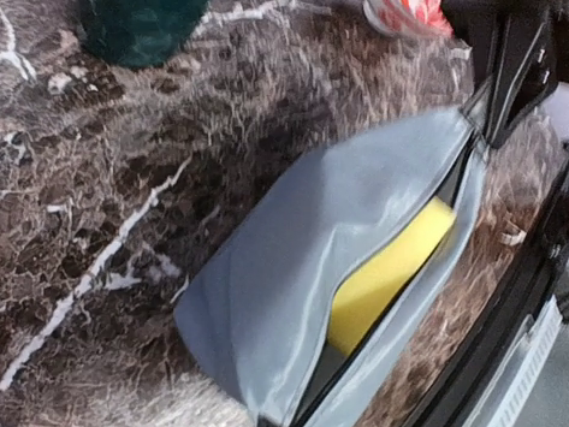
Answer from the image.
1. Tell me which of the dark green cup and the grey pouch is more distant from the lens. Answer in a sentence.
The dark green cup is farther.
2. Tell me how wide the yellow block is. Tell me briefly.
0.8 inches or so.
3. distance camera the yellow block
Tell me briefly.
Close to 6.8 inches.
